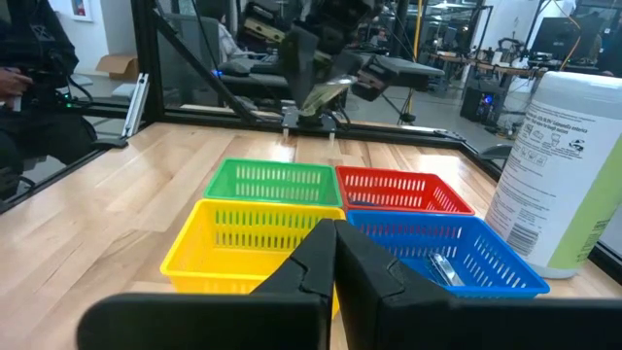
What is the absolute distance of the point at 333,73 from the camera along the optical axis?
13.57 inches

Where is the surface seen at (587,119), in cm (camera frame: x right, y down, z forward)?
(25.6, -5.4, 28.6)

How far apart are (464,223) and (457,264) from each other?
0.047 metres

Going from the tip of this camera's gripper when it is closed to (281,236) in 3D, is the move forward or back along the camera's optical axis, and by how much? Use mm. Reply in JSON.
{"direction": "forward", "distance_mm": 233}

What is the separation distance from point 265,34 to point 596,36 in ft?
15.875

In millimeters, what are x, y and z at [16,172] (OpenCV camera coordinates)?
(-398, -7, 424)

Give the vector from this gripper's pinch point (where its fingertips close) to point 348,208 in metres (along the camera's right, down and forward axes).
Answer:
(0.034, 0.016, 0.243)

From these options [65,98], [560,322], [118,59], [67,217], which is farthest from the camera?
[118,59]

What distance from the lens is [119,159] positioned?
0.531m

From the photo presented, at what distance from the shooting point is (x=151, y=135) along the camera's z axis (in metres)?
0.652

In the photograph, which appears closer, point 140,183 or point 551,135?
point 551,135

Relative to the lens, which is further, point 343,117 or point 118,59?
point 118,59

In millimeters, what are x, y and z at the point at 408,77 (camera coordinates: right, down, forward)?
(335, -335, 1050)

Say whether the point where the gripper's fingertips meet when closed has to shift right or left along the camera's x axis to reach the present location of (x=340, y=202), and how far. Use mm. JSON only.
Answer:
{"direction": "right", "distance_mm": 25}

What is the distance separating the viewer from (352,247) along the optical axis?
81 millimetres

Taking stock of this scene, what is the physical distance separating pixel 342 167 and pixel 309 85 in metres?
0.149

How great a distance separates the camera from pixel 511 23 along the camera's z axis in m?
4.516

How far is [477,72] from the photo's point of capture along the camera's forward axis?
16.026ft

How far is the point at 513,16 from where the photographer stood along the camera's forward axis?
449.0 centimetres

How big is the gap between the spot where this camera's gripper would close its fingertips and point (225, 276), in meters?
0.156

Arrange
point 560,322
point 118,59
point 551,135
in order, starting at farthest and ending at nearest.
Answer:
point 118,59 > point 551,135 > point 560,322

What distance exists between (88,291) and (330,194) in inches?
10.60

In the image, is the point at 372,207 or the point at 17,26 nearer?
the point at 372,207

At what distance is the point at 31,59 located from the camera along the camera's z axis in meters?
0.666

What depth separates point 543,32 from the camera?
3.779 m

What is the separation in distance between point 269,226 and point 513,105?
537.0cm

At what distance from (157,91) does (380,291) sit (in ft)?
2.555
